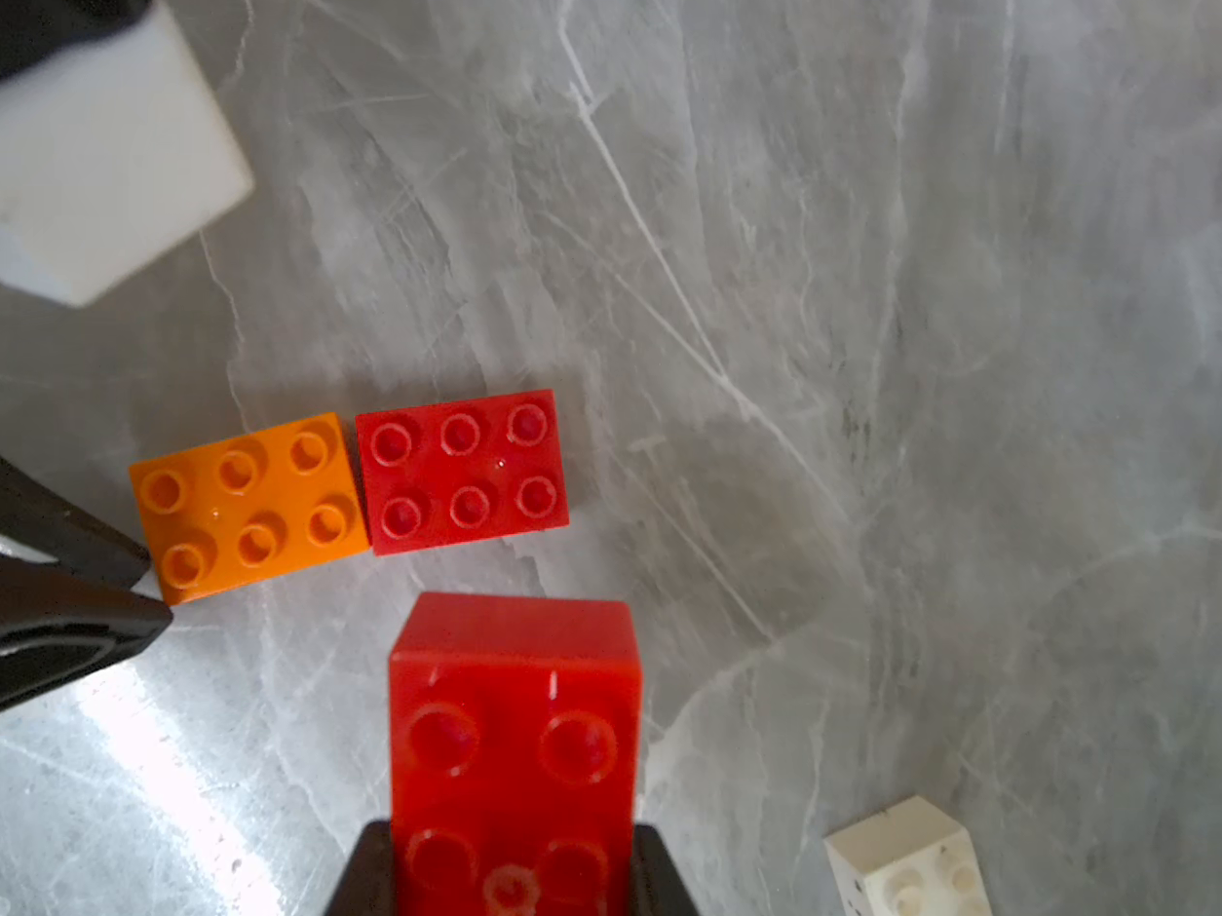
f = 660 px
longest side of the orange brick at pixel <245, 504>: 4.7cm
